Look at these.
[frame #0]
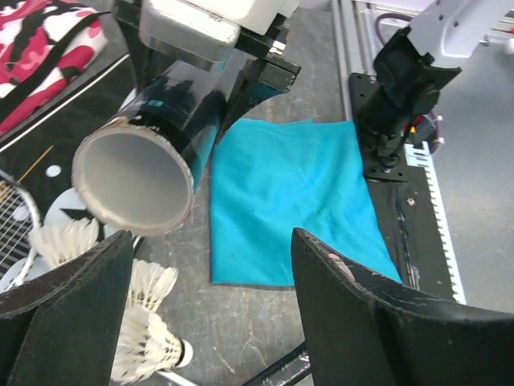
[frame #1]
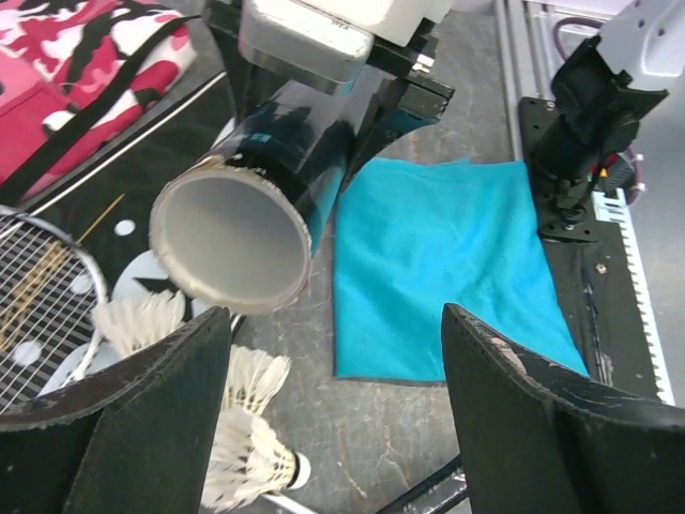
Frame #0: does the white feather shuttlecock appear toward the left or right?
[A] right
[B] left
B
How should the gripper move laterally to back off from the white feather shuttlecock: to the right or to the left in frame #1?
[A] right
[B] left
A
